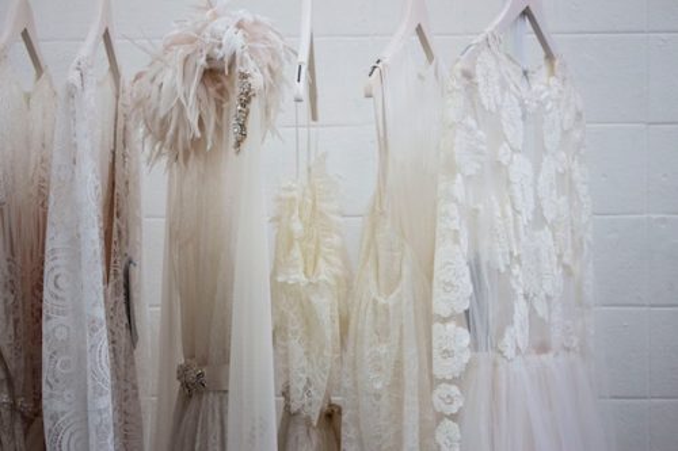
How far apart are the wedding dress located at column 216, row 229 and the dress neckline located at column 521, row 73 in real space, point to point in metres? 0.51
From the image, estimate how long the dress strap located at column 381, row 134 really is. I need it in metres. 0.21
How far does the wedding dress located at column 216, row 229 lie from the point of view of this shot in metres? 1.68
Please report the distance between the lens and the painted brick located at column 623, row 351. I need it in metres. 2.18
